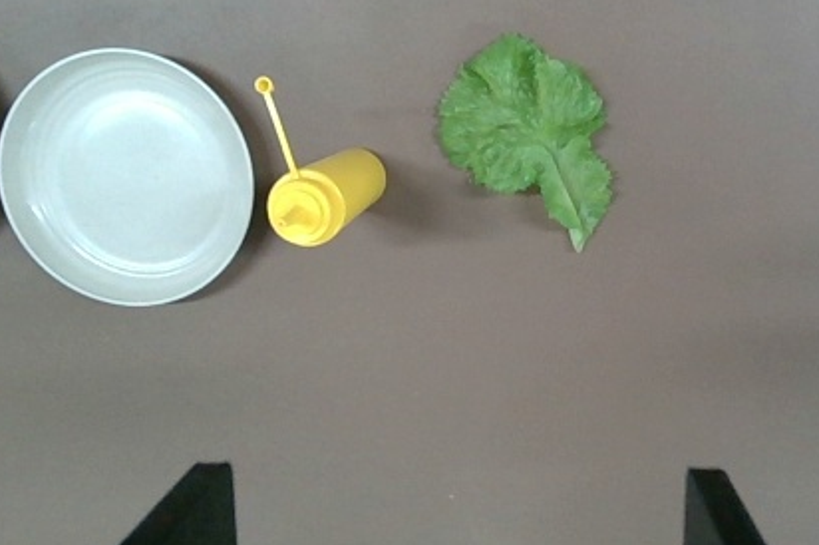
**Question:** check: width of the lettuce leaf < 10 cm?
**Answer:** no

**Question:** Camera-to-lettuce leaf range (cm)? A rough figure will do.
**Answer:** 58 cm

